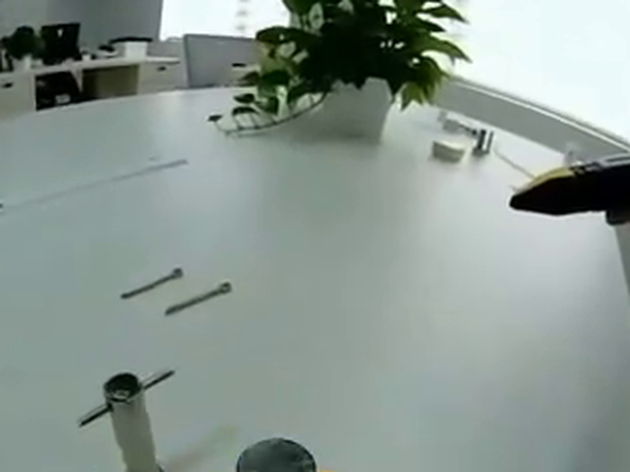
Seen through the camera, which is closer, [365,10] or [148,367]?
[148,367]

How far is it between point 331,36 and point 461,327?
25.37 inches

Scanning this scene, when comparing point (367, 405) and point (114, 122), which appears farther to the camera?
point (114, 122)

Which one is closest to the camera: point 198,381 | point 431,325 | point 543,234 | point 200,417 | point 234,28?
point 200,417

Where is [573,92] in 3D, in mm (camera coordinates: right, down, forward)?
(1429, -834, 1935)

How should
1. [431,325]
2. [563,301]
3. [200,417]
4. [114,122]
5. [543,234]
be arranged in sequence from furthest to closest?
[114,122]
[543,234]
[563,301]
[431,325]
[200,417]

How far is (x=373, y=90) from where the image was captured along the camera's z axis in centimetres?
78.4

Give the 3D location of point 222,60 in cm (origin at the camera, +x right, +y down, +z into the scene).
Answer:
(-36.3, -74.0, 162.9)

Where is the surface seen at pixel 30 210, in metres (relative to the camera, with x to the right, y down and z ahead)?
(-0.287, -0.036, 0.363)

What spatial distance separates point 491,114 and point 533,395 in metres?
2.335

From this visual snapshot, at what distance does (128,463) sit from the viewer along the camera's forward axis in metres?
0.134

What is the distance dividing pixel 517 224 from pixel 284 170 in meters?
0.333

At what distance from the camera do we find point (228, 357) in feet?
0.757

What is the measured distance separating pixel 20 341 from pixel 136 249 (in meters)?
0.132

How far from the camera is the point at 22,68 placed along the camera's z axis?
8.087 ft

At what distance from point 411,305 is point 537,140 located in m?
2.243

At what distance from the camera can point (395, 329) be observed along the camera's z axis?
28.2cm

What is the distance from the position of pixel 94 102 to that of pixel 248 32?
2.672 m

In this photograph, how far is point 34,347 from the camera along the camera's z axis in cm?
20.3

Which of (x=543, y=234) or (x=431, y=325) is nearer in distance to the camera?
(x=431, y=325)

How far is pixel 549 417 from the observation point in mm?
223

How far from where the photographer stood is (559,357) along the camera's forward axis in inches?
11.19

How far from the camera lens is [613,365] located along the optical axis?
0.285m
